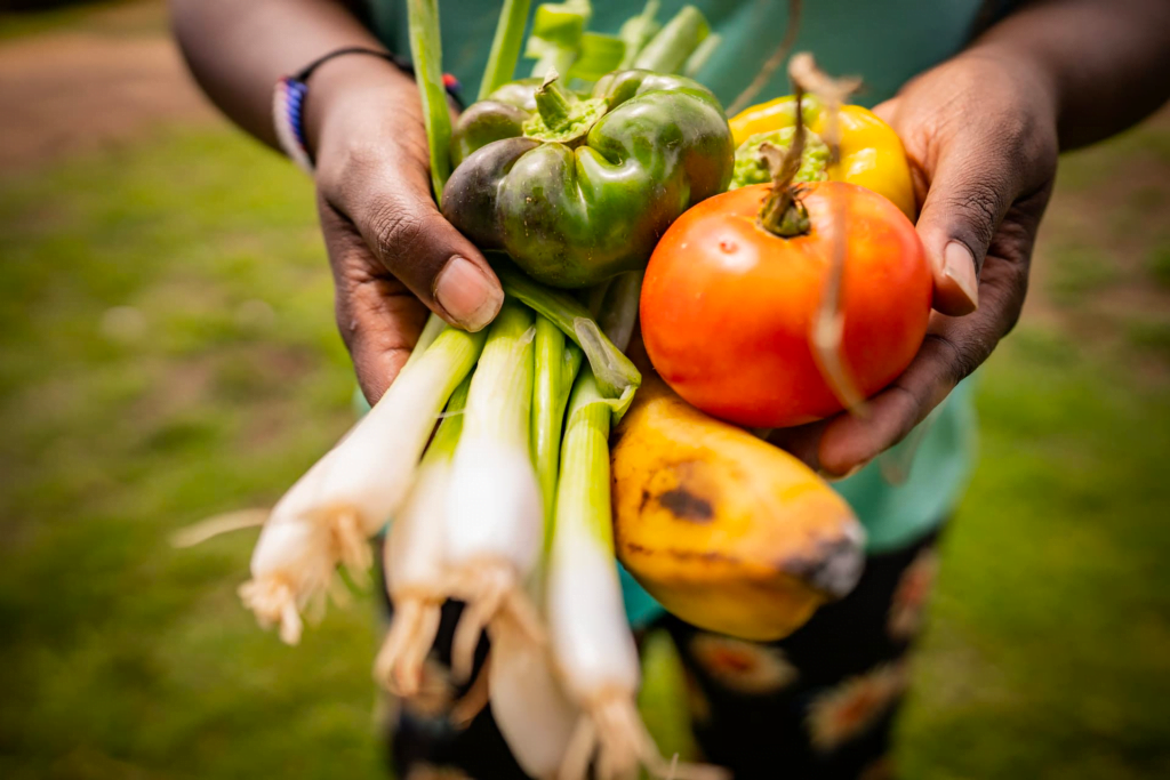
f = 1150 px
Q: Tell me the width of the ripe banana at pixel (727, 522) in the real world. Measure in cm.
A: 5.0 centimeters
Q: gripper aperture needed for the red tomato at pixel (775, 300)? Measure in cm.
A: 7.9 centimeters
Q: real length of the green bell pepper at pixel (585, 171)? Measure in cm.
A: 8.7 centimeters
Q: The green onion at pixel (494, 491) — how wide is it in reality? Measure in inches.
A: 0.9 inches
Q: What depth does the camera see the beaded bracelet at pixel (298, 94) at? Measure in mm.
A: 442 millimeters
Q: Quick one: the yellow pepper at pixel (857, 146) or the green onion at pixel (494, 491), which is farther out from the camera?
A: the yellow pepper
